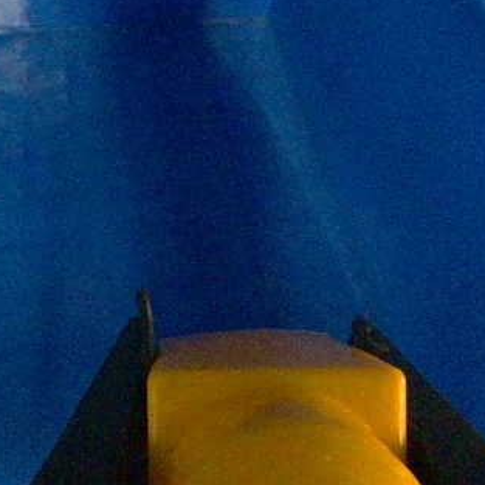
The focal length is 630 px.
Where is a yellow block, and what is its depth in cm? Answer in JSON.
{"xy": [279, 425], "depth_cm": 6.8}
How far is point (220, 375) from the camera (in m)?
0.077
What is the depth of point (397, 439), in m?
0.075
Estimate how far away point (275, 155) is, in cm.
40.8
